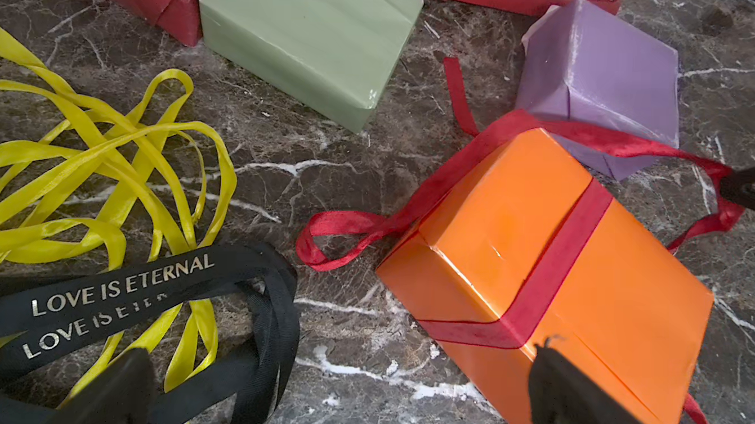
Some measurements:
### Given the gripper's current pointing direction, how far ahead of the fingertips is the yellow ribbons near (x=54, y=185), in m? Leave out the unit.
0.176

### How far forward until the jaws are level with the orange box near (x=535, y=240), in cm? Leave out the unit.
13.6

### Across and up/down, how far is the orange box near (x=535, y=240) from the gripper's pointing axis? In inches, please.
right by 5.1; down by 2.8

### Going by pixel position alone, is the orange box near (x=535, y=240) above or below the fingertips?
Above

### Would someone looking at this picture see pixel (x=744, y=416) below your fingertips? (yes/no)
Yes

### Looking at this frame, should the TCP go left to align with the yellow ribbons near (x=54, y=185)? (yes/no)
Yes

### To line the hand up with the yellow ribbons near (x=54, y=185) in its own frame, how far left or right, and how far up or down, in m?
left by 0.209; down by 0.055

